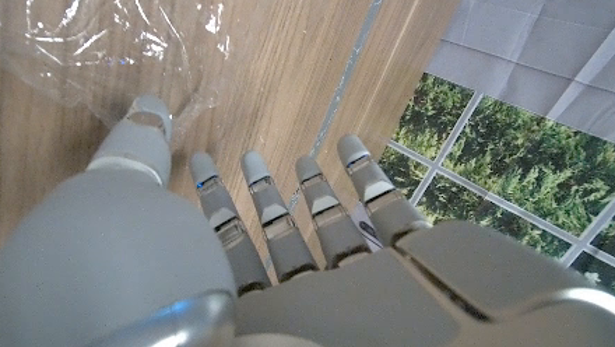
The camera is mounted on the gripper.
[INFO] the surface at (83, 0) camera distance: 11 cm.
[INFO] nearest pick (the surface at (88, 136), the surface at (573, 67)): The surface at (88, 136).
[INFO] the wrap near (120, 34) depth: 13 cm.
[INFO] the surface at (34, 7) or the surface at (55, 185) farther away: The surface at (55, 185).
[INFO] depth to the surface at (71, 149): 13 cm.
[INFO] true distance the surface at (573, 67) to the wrap near (120, 34): 54 cm.
